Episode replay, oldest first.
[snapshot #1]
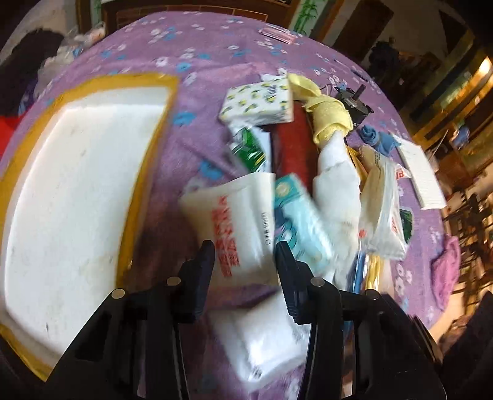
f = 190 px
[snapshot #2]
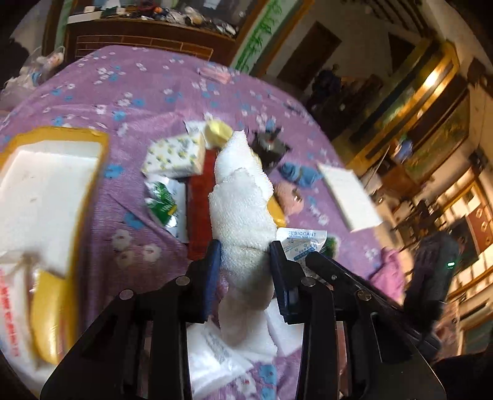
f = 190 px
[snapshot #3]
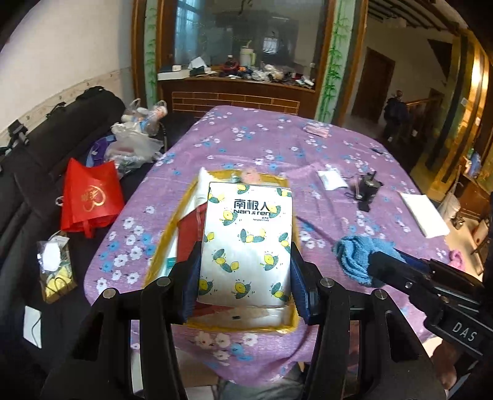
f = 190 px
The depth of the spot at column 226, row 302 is 0.092 m.
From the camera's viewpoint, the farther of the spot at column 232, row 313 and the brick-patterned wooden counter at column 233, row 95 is the brick-patterned wooden counter at column 233, row 95.
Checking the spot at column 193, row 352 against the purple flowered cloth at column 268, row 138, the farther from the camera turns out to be the purple flowered cloth at column 268, row 138.
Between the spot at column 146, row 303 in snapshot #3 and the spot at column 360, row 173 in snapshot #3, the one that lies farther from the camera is the spot at column 360, row 173 in snapshot #3.
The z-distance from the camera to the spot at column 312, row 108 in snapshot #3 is 1.249 m.
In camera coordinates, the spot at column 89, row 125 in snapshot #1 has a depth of 0.155 m.
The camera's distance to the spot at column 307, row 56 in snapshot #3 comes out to 1.087 m.
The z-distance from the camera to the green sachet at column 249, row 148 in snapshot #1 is 0.161 m.
